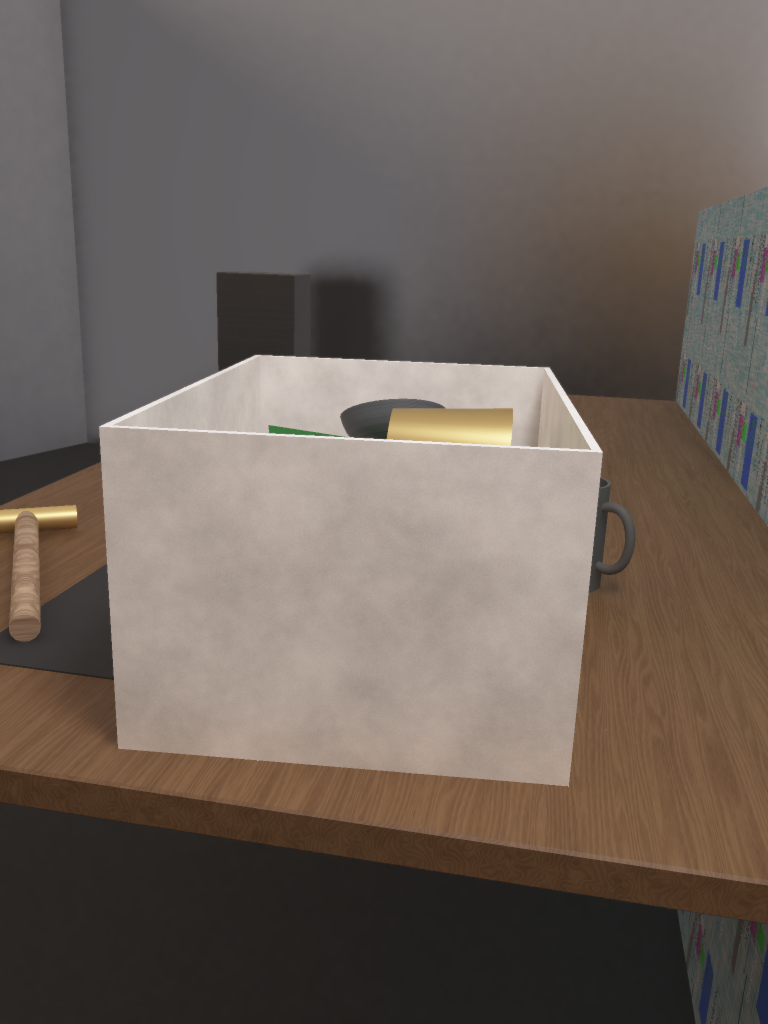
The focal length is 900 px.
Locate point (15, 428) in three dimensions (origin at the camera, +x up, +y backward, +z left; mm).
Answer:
(430, -4612, 1898)

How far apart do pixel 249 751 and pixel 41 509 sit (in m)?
0.56

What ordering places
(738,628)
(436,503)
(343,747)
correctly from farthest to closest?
(738,628) → (343,747) → (436,503)

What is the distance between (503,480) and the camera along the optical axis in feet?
1.73

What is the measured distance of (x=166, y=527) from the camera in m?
0.56

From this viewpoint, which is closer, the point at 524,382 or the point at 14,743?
the point at 14,743

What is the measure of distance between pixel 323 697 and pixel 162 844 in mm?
1287

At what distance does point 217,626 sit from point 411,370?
16.59 inches

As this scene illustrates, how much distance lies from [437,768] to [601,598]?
0.37 meters

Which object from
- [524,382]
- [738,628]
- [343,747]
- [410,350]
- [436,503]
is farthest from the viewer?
[410,350]

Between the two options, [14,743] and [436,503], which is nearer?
[436,503]

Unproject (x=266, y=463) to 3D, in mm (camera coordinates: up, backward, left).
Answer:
(29, -538, 71)

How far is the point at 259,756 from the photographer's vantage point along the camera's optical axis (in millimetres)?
594

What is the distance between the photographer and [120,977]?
138.6 cm

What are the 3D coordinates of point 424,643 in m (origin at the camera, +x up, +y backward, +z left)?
(-0.082, -0.560, -0.025)

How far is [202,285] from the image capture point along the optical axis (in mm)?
4422

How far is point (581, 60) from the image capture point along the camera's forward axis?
10.977ft

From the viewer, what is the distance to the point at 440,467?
20.77 inches

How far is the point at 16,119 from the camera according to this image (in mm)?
4328

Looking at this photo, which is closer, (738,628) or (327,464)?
(327,464)

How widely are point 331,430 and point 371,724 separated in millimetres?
420

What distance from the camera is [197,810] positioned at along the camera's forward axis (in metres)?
0.56

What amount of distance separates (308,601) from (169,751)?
148mm
